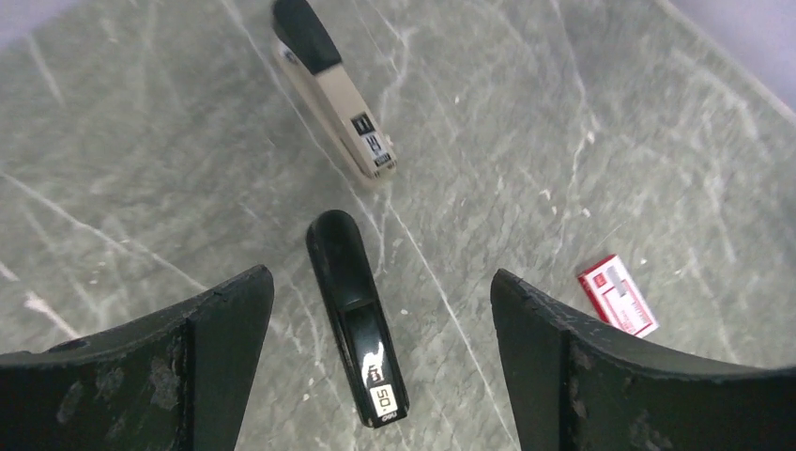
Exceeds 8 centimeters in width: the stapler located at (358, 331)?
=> No.
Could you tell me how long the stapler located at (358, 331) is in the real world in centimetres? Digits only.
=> 14
